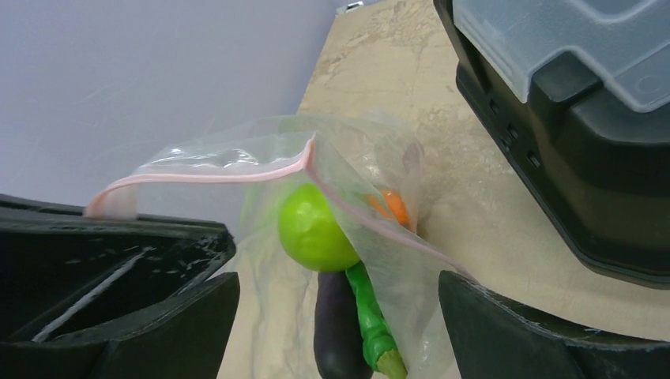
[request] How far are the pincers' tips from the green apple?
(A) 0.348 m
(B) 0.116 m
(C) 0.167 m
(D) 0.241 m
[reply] B
